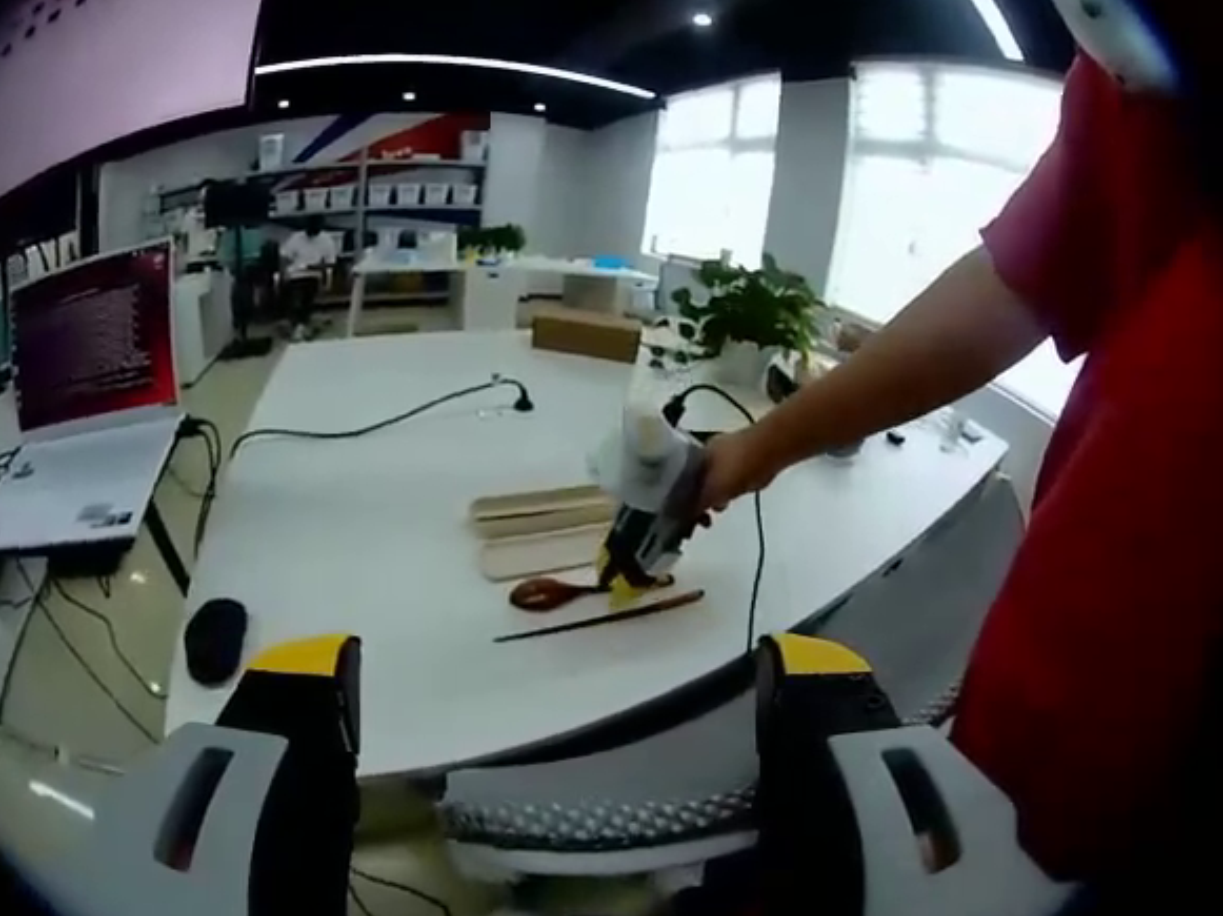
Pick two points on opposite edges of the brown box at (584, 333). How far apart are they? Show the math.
Real size ≈ 29.1 cm
Edge pixels: (534, 325), (638, 342)
Apparent size = sqrt((638 - 534)^2 + (342 - 325)^2) = 105 px
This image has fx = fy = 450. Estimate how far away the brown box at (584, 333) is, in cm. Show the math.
Depth = focal length * real size / apparent size = 450 * 29.1 / 105 = 124.7 cm
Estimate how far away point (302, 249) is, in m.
3.734
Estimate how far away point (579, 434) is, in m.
0.781
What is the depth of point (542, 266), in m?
3.271
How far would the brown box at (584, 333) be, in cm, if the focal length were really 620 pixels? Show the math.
Depth = focal length * real size / apparent size = 620 * 29.1 / 105 = 171.8 cm
